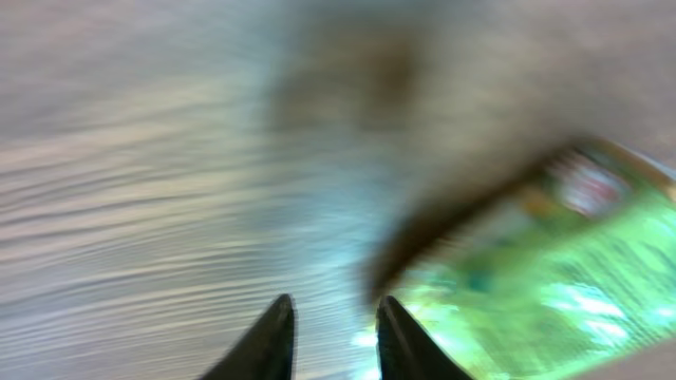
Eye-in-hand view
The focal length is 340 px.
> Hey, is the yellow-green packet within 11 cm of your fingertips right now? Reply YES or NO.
YES
